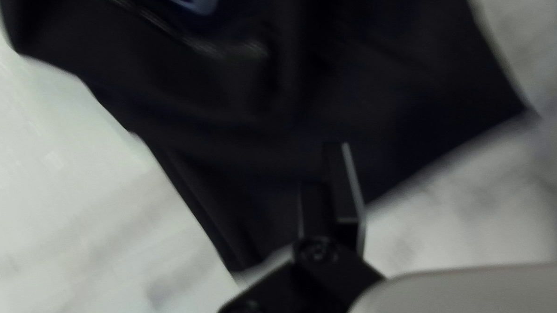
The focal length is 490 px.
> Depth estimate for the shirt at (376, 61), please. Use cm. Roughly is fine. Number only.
32
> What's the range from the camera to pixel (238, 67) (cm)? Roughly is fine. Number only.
28
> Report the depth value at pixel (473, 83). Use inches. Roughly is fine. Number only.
14
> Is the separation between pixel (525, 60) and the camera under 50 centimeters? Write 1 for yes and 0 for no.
1
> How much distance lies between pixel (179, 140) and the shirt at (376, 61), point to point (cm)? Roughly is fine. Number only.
14
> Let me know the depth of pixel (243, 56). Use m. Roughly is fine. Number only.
0.28
